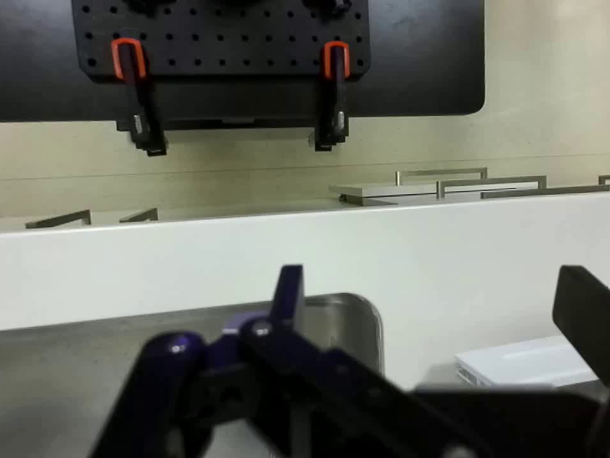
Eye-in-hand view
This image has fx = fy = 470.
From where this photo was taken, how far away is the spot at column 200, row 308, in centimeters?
approx. 54.7 cm
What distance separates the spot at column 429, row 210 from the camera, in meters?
approx. 0.567 m
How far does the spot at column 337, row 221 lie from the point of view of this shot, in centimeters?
approx. 55.2 cm
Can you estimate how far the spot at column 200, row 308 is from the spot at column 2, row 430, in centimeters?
approx. 36.3 cm
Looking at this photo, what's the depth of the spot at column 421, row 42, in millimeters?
approx. 634 mm
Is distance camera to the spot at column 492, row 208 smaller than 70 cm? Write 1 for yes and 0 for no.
1
